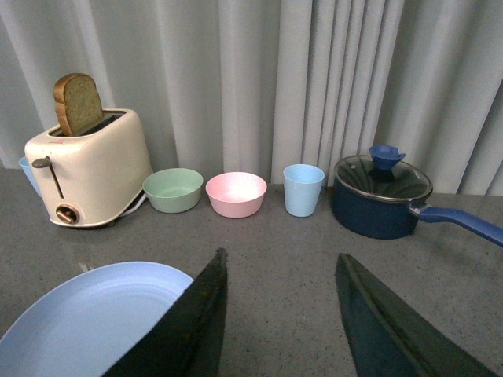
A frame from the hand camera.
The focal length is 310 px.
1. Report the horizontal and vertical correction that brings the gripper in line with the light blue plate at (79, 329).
About 21.4 centimetres to the left and 25.7 centimetres down.
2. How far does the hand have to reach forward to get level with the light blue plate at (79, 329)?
About 16.2 centimetres along the axis.
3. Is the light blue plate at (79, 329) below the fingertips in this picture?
Yes.
